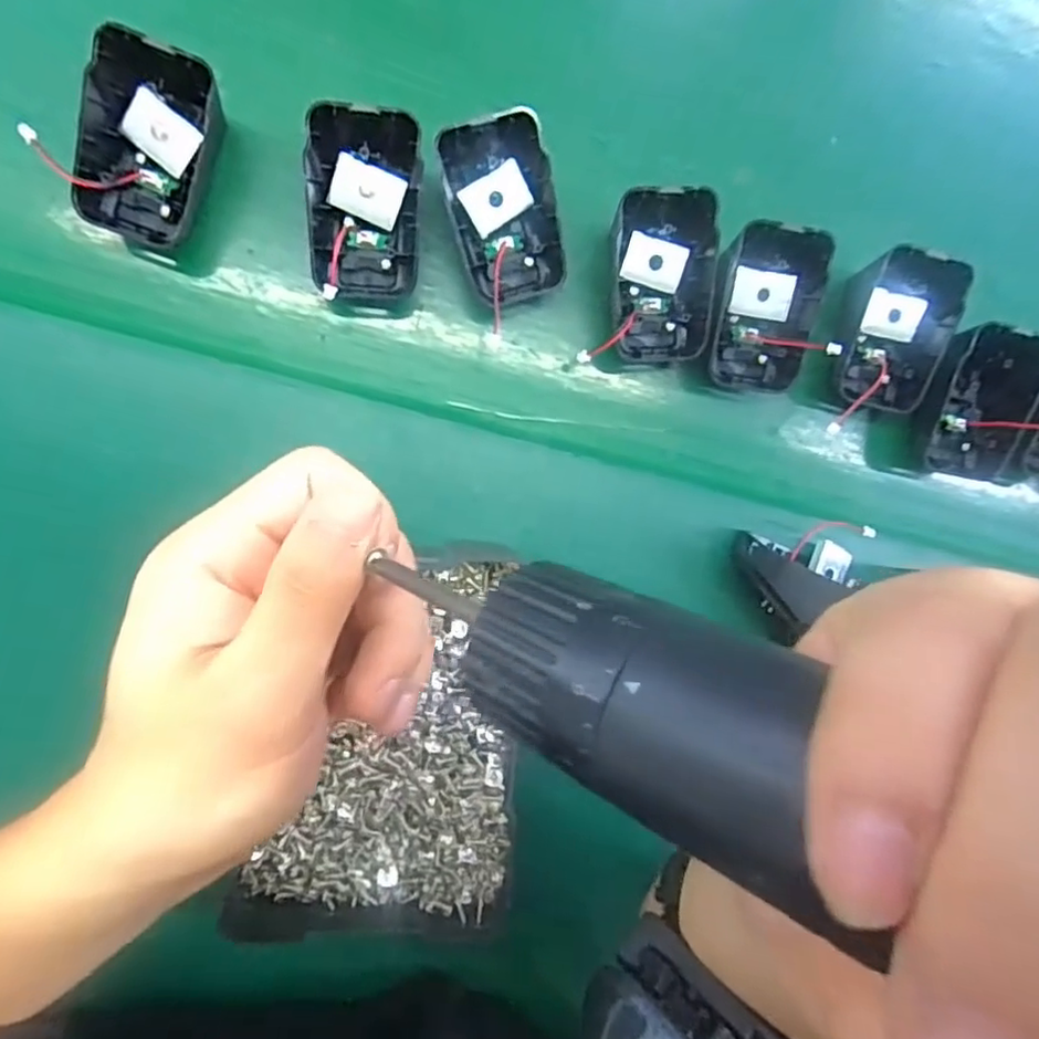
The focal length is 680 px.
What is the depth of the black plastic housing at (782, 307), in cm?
30.7
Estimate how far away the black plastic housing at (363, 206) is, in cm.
27.9
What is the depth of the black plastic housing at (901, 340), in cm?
31.5
